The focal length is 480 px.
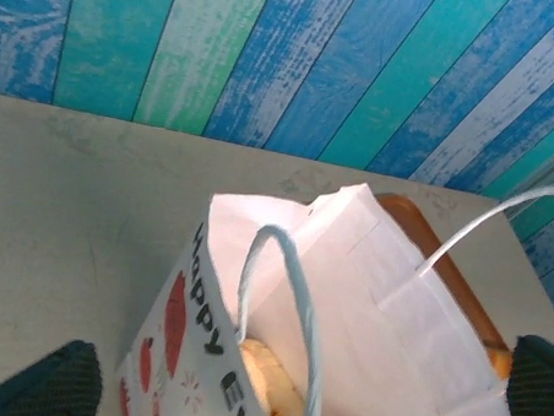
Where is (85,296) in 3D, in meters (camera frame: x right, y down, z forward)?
(-0.177, 0.081, 0.451)

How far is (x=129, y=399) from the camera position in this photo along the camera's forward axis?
1.206 feet

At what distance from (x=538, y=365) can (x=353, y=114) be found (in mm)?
637

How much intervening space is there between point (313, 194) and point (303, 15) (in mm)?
244

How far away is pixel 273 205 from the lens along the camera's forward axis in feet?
0.849

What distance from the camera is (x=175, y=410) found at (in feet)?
0.834

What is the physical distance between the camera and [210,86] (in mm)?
608

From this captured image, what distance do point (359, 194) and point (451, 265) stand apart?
0.473 metres

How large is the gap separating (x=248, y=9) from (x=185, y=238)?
266 millimetres

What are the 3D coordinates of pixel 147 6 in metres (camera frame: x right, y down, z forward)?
(-0.138, -0.214, 0.510)

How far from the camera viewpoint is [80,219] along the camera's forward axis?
49.6cm

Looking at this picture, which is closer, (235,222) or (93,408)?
(93,408)

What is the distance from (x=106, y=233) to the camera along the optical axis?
0.499 m

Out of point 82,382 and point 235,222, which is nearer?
point 82,382

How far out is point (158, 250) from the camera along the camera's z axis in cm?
51.5

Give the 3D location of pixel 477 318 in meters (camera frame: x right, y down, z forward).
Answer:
(0.284, 0.157, 0.668)

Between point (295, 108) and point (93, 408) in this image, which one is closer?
point (93, 408)

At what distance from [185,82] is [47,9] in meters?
0.167

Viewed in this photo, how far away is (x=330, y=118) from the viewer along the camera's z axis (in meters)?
0.692

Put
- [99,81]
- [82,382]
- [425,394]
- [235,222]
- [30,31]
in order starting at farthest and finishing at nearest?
[99,81] > [30,31] > [425,394] > [235,222] > [82,382]

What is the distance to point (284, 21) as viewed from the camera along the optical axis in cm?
55.3

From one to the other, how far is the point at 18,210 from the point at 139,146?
16.1cm

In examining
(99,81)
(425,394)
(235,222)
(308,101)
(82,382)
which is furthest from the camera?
(308,101)
